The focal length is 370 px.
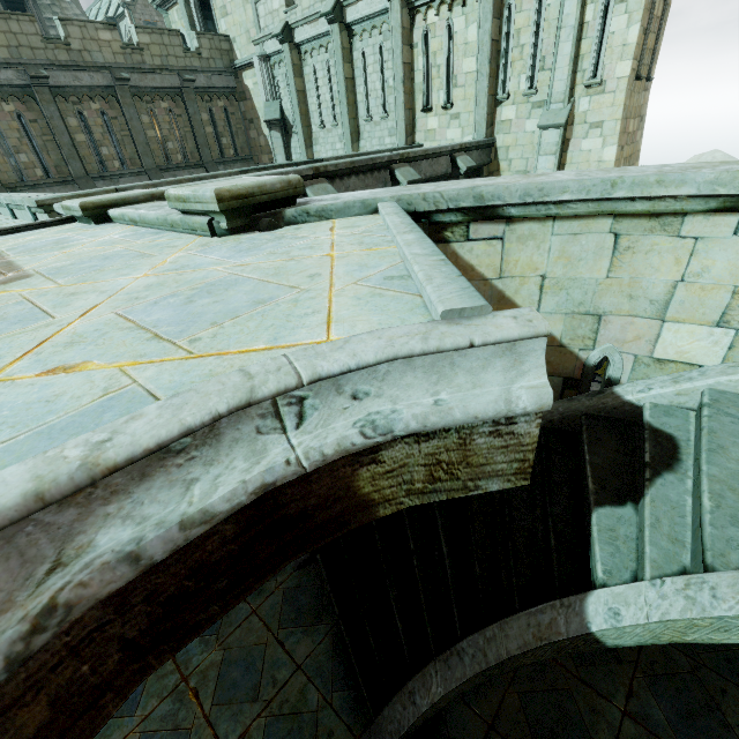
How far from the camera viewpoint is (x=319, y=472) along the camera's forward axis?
1147 mm

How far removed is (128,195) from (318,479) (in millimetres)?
5619

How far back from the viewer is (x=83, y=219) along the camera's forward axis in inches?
201

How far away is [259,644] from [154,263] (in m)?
4.51

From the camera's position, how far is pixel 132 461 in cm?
84

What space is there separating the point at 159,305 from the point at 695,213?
13.5ft

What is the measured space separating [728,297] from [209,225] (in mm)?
4595

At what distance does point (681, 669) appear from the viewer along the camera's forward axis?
3.92m

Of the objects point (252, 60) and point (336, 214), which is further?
point (252, 60)

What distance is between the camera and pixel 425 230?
3.50 m

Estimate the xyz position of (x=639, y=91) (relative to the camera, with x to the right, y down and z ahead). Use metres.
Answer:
(8.80, -9.06, 12.05)

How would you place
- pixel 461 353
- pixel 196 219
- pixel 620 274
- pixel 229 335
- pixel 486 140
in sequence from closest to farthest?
pixel 461 353 < pixel 229 335 < pixel 196 219 < pixel 620 274 < pixel 486 140

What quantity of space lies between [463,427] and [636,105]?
16.5m

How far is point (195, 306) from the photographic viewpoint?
178 cm

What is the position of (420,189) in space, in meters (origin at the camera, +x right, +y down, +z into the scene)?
(0.51, -1.77, 3.65)

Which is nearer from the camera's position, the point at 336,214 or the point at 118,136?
the point at 336,214

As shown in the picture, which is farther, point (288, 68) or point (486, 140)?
point (288, 68)

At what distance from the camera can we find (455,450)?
1.29m

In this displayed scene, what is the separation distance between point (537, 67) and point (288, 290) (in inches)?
596

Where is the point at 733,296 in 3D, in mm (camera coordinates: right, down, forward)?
(3173, -639, 3219)

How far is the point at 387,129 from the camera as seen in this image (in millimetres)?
16578

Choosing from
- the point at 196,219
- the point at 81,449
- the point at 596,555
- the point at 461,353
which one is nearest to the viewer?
the point at 81,449

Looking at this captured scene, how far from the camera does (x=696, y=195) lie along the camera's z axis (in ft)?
9.73
